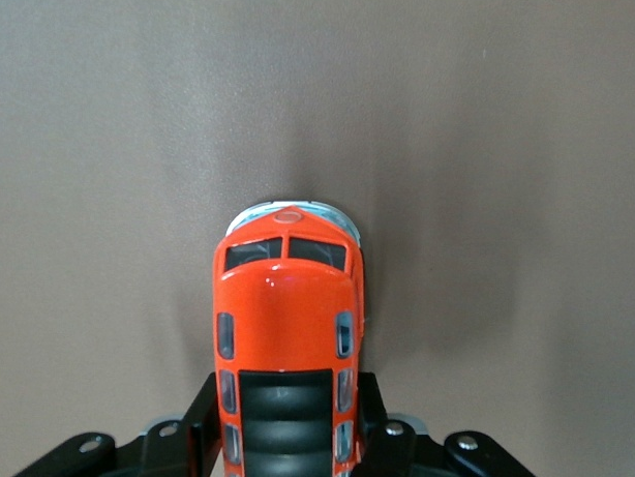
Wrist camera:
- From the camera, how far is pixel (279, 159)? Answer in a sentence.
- Relative to the camera, pixel (279, 159) sits at a depth of 15.8 centimeters.
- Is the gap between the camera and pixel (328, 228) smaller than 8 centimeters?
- no
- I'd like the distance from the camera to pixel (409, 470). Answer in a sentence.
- Seen from the camera, pixel (409, 470) lies at a depth of 9.6 centimeters.
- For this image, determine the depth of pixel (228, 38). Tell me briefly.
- The image puts pixel (228, 38) at a depth of 14.9 centimeters.
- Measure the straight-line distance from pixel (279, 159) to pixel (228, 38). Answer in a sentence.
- A string stretched from pixel (279, 159) to pixel (228, 38) would measure 4.8 centimeters.
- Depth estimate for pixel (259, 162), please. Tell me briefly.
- Pixel (259, 162) is at a depth of 15.8 centimeters.
